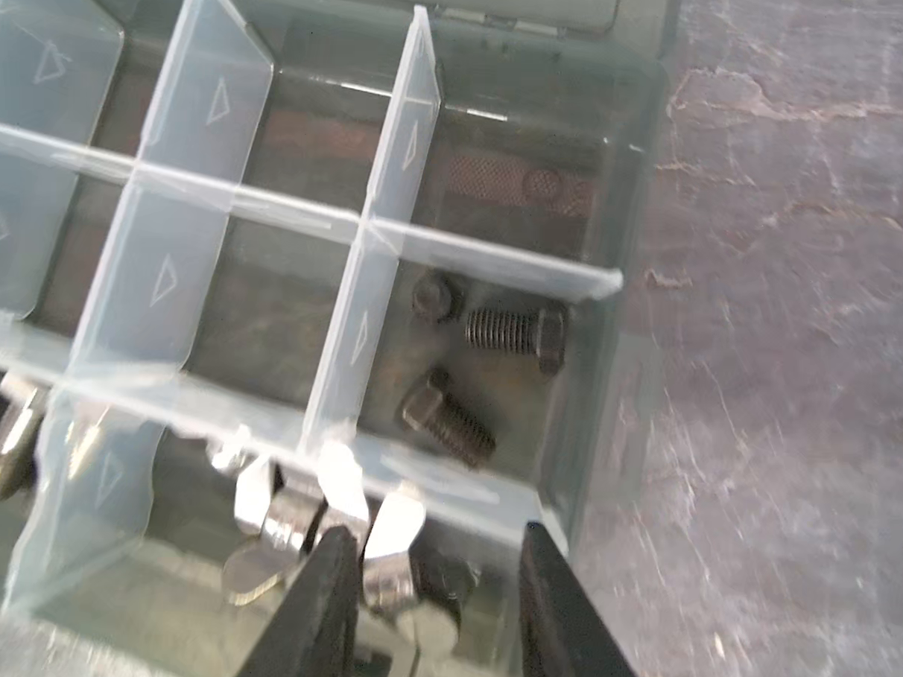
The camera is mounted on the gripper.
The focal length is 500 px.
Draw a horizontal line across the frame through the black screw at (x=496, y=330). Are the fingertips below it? Yes.
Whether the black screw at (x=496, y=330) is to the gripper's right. yes
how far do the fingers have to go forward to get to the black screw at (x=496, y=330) The forward offset of the black screw at (x=496, y=330) from the gripper's fingertips along the approach axis is 0.085 m.
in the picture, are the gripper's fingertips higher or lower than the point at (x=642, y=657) In the picture, the gripper's fingertips appear higher than the point at (x=642, y=657).
